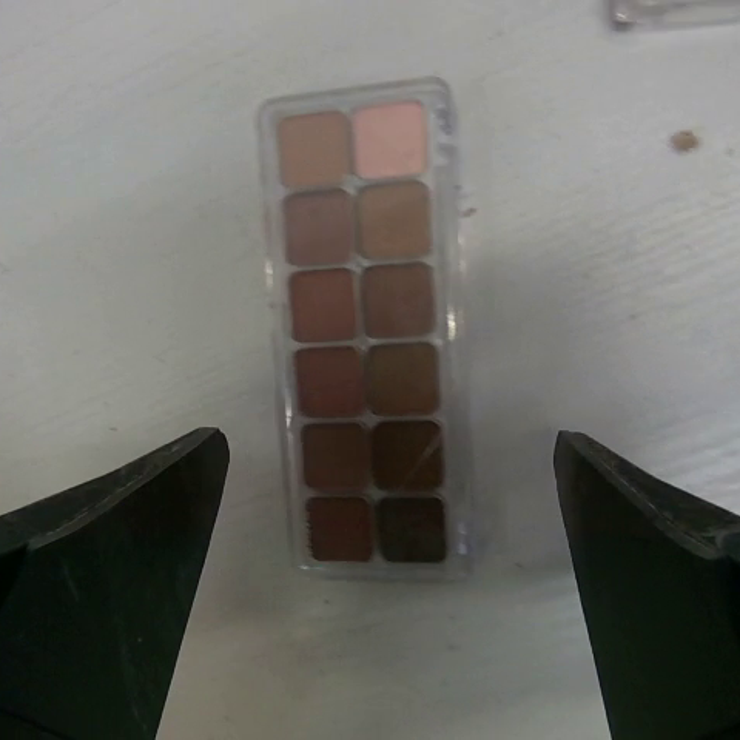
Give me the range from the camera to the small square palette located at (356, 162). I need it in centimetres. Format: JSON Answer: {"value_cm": 16.0}
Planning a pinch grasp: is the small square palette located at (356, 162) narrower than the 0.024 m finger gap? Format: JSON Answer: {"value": false}
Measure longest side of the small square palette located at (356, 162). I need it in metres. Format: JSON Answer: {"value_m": 0.133}
